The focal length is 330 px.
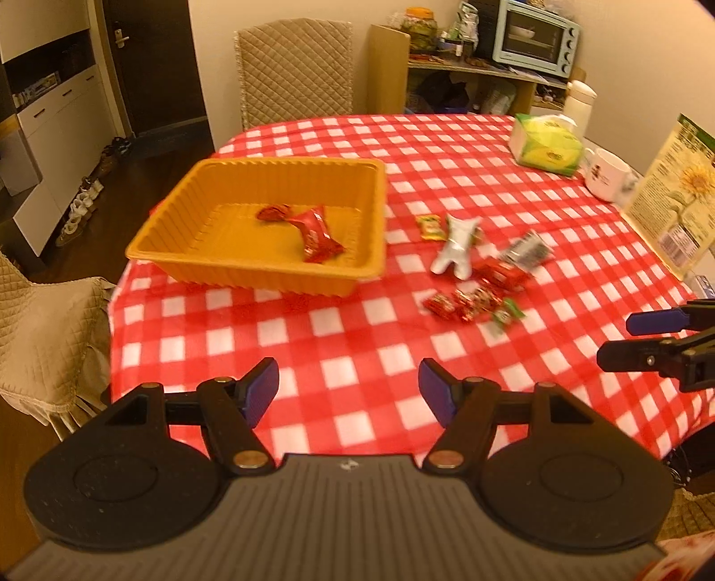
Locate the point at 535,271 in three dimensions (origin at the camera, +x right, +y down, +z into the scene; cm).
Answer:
(23.8, -1.3, 37.8)

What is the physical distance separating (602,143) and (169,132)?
123.36 inches

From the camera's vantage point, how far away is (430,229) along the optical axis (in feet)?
1.346

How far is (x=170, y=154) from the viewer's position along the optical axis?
2.178 m

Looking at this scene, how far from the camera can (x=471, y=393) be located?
3.48 inches

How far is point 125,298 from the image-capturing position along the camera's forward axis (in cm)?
34.1

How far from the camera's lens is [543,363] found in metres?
0.295

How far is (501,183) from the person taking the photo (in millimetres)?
513

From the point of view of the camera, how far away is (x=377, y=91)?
123.0cm

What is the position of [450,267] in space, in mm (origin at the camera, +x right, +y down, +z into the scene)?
(119, -17, 379)

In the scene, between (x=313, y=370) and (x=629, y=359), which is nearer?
(x=629, y=359)

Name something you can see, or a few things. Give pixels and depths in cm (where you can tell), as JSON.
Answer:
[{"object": "white mug", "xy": [605, 174], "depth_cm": 46.7}, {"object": "orange tray", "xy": [187, 241], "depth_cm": 39.3}, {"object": "white flask", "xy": [578, 101], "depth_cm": 51.4}, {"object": "red checked tablecloth", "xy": [357, 357], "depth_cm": 30.6}, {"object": "green tissue pack", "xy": [544, 143], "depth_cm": 51.1}, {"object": "printed box", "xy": [679, 191]}]

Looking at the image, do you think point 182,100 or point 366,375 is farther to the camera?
point 182,100

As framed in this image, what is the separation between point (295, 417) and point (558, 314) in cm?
31.1

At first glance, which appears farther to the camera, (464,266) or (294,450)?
(464,266)

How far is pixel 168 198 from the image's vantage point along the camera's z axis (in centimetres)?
36.9

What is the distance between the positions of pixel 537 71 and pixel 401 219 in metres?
1.292

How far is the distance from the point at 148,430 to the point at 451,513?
0.065 metres
